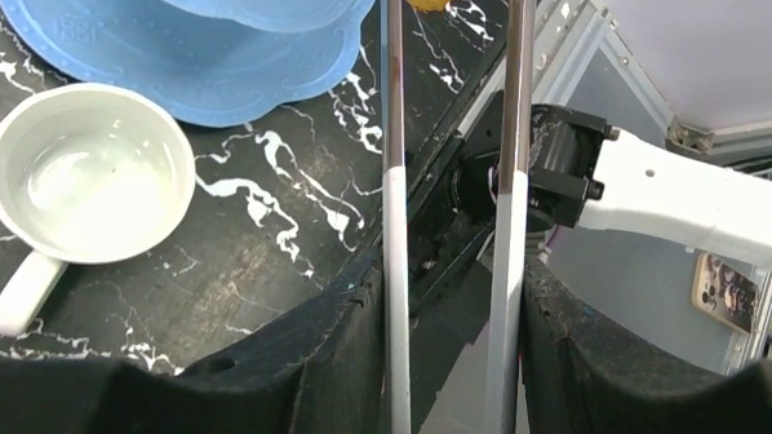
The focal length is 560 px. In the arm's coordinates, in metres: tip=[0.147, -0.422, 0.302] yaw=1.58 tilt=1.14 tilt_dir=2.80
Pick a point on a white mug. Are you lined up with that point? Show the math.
White mug: at (92, 167)
Where the gripper would land if lowered straight down: (202, 273)
Offset right in the picture ≈ -0.070 m
Offset up in the picture ≈ 0.060 m
Picture right, in the arm's axes = (cos(yaw), sin(yaw)) = (cos(1.58), sin(1.58)) = (-0.009, 1.000)
Picture up, in the arm's axes = (-sin(yaw), cos(yaw)) = (-1.000, -0.009)
Move = offset right * picture right + offset up * picture up = -0.070 * (-0.009, 1.000) + 0.060 * (-1.000, -0.009) = (-0.059, -0.071) m
Goal = tip + move = (0.147, -0.422) + (-0.059, -0.071) = (0.088, -0.493) m
Length of the move = sqrt((-0.059)^2 + (-0.071)^2) = 0.092 m
Lined up (within 0.02 m)? 0.092 >= 0.02, so no
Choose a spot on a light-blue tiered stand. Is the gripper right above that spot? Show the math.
Light-blue tiered stand: at (182, 76)
Where the gripper would land if lowered straight down: (202, 273)
Offset right in the picture ≈ -0.024 m
Offset up in the picture ≈ 0.129 m
Picture right, in the arm's axes = (cos(yaw), sin(yaw)) = (cos(1.58), sin(1.58)) = (-0.009, 1.000)
Picture up, in the arm's axes = (-sin(yaw), cos(yaw)) = (-1.000, -0.009)
Move = offset right * picture right + offset up * picture up = -0.024 * (-0.009, 1.000) + 0.129 * (-1.000, -0.009) = (-0.129, -0.025) m
Goal = tip + move = (0.147, -0.422) + (-0.129, -0.025) = (0.018, -0.447) m
Length of the move = sqrt((-0.129)^2 + (-0.025)^2) = 0.131 m
Lined up (within 0.02 m)? 0.131 >= 0.02, so no
